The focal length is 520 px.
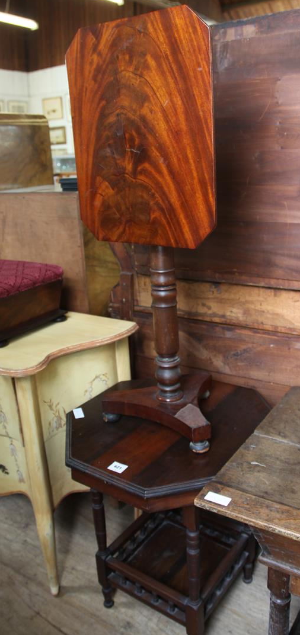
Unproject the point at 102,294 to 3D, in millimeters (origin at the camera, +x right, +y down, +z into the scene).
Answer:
(-177, -85, 1939)

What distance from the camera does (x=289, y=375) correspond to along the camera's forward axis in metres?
1.51

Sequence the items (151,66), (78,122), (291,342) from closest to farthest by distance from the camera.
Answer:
1. (151,66)
2. (78,122)
3. (291,342)

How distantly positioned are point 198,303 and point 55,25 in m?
7.68

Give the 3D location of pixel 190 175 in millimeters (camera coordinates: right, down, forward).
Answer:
(83, -289, 1054)

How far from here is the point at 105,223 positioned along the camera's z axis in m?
1.25

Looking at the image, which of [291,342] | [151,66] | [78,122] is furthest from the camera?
[291,342]

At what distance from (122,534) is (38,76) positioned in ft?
26.5

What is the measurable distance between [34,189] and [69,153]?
6.23 m

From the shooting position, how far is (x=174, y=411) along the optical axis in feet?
4.31

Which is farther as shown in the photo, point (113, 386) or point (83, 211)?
point (113, 386)

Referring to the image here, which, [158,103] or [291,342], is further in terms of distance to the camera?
[291,342]

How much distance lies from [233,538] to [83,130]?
1324 millimetres

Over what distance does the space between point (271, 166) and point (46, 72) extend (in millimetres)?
7689

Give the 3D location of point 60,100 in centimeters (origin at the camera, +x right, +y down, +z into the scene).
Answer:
(-135, -329, 790)

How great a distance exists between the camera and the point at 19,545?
1.91 meters

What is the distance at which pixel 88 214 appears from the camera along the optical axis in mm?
1286

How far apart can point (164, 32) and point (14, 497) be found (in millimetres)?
1906

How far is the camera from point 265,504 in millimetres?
976

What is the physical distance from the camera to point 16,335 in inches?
63.8

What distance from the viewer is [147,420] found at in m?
1.45

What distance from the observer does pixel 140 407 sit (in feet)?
4.53

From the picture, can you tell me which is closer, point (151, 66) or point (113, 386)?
point (151, 66)
